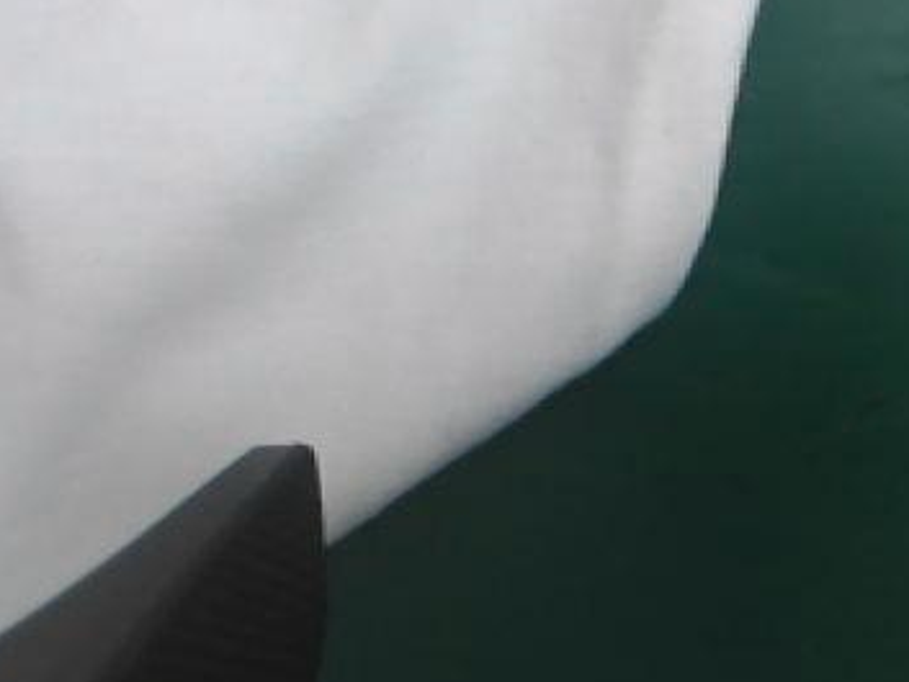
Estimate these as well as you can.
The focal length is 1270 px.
Prompt: left/right distance from the fingertips to the fabric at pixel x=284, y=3
Report lengths in inches. Number only. Count right as positive.
Response: -1.6

Prompt: Robot self-check: advance 3.7 inches in gripper direction; still short of the fabric?
Response: no

